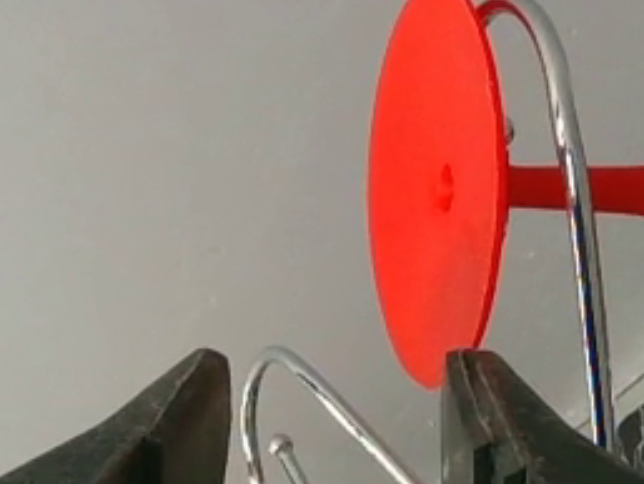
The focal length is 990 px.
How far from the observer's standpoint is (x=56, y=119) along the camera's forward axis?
1.385ft

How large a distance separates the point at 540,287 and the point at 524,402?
452 millimetres

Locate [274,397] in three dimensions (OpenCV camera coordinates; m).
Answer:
(-0.030, 0.100, 0.635)

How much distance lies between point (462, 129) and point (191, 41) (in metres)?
0.253

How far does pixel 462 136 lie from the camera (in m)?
0.160

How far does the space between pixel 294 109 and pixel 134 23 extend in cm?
7.9

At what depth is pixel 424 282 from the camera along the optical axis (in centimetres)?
17.6

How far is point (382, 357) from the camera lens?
1.991ft

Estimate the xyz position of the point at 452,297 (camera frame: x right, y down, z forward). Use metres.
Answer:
(0.022, 0.009, 0.164)

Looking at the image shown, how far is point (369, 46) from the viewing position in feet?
1.328

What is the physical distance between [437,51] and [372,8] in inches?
8.97

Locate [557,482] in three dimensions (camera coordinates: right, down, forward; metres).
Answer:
(0.022, 0.022, 0.089)

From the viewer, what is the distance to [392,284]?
0.629 ft

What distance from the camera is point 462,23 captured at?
16.0 cm

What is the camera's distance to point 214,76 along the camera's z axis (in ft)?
1.347

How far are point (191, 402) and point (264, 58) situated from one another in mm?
300

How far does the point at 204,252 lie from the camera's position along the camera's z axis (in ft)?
1.656

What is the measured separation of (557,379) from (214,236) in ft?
0.887
